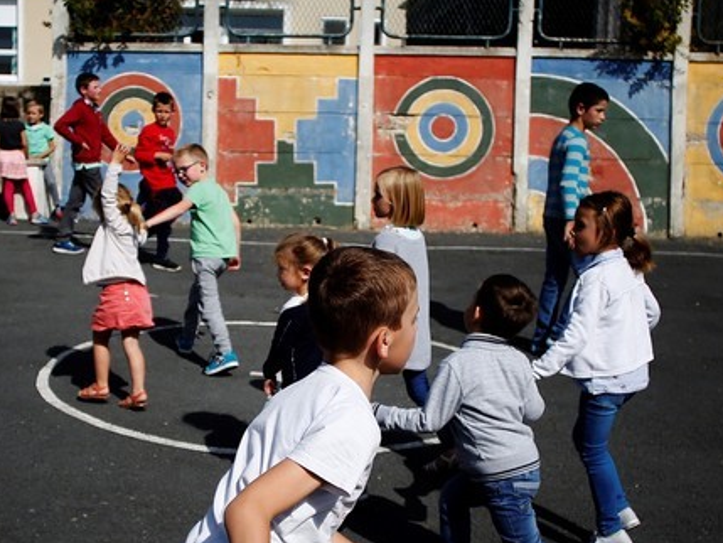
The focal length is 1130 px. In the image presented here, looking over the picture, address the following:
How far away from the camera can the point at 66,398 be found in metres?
8.36

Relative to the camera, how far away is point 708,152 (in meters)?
20.0

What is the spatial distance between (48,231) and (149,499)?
1090 centimetres

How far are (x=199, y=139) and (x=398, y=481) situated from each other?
12.6 m

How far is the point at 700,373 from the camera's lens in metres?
10.4

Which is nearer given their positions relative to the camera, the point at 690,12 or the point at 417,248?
the point at 417,248

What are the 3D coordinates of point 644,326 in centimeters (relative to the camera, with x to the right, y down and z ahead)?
(149, 30, 629)

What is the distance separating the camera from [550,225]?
11.4 meters

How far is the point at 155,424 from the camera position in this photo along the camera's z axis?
7.92m

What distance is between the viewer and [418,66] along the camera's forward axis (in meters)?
19.4

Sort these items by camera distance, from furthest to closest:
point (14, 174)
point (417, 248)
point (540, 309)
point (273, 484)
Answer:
point (14, 174) → point (540, 309) → point (417, 248) → point (273, 484)

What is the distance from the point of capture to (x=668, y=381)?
9997mm

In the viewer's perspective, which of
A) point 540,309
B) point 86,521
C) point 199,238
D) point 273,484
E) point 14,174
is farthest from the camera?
point 14,174

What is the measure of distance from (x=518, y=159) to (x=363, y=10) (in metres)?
3.53

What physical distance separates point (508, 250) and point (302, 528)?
14.4 meters

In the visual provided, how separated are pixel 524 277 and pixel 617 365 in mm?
8809

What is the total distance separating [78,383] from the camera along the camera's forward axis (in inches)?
347

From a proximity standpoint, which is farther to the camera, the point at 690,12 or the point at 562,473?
the point at 690,12

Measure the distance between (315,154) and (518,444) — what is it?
14.4 m

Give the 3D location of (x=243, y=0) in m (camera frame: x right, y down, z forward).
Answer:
(-2.10, -4.72, 20.16)

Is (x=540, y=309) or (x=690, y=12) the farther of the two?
(x=690, y=12)

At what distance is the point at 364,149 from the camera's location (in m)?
19.2

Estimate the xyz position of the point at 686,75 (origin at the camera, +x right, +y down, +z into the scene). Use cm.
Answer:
(528, -319, 1991)
